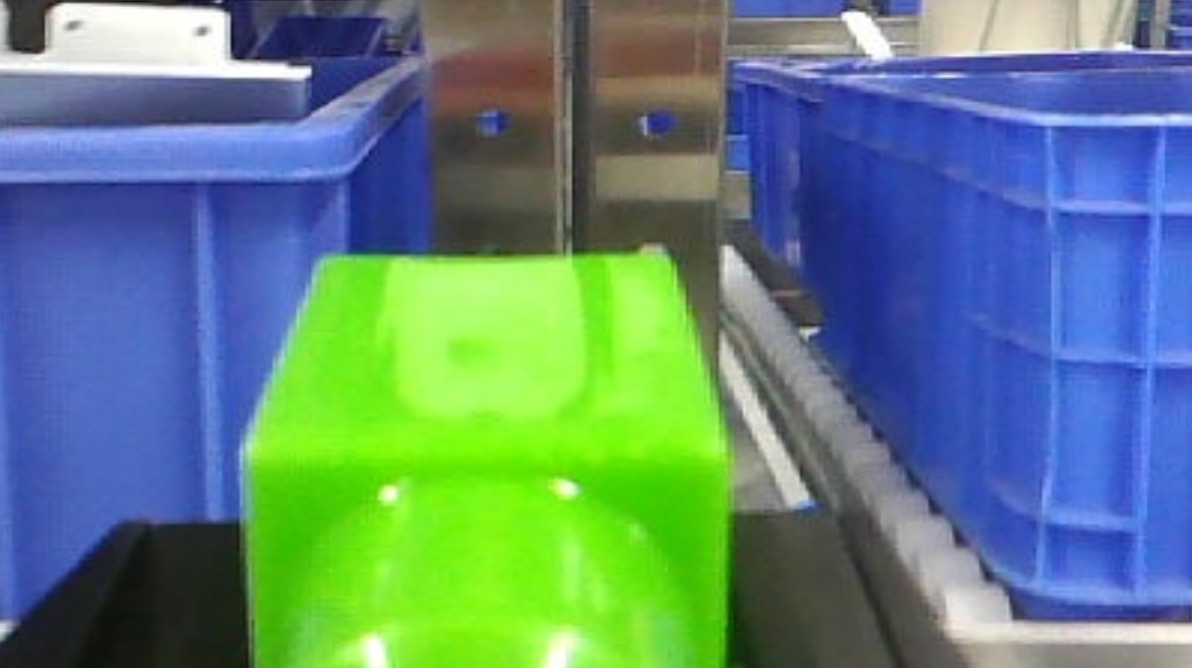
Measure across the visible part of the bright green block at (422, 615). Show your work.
Real span ≈ 2.9 cm
Opposite edges: (250, 615), (726, 615)
Span in the image = 726 − 250 = 476 px
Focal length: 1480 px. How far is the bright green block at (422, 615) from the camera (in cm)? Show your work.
Distance = focal length × real span / span in the image = 1480 × 2.9 / 476 = 9.0 cm
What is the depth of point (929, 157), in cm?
57.8
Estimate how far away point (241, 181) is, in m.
0.422
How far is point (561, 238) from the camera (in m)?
0.515
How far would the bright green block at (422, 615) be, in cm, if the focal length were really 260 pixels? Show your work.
Distance = focal length × real span / span in the image = 260 × 2.9 / 476 = 1.6 cm
